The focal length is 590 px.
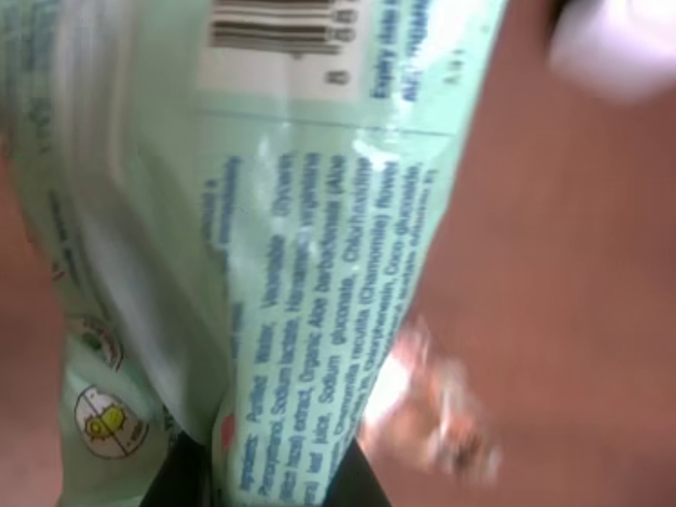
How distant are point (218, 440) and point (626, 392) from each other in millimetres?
491

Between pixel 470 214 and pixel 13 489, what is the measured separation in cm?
35.9

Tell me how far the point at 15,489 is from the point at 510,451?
1.146 feet

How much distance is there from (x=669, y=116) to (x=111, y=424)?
52.3 cm

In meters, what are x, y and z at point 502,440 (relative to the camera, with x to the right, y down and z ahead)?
(0.121, 0.141, 0.462)

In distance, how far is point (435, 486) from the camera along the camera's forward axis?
443mm

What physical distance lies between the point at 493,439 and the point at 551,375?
6.7 cm

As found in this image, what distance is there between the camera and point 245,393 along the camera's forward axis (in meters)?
0.08

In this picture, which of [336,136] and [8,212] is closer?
[336,136]

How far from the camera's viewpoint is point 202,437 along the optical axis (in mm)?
95

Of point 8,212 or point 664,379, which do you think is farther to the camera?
point 664,379

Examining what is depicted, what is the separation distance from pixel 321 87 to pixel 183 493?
5.3 centimetres

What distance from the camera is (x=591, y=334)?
1.602 feet

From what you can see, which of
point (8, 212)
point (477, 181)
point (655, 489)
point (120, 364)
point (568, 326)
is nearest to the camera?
point (120, 364)

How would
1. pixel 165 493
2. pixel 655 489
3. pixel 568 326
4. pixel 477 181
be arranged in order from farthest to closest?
pixel 655 489 > pixel 568 326 > pixel 477 181 > pixel 165 493

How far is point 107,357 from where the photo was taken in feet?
0.36

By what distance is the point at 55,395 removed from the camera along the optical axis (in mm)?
345

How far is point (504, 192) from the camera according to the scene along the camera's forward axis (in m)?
0.46

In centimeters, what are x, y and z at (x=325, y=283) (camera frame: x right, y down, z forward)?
(-0.2, 0.4, 7.8)

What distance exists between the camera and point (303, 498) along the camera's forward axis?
0.235 ft

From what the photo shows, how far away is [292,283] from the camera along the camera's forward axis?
0.08 meters

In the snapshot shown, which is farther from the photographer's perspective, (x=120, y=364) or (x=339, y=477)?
(x=120, y=364)

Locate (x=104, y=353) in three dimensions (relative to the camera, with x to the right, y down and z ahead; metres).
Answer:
(-0.046, 0.020, 0.111)
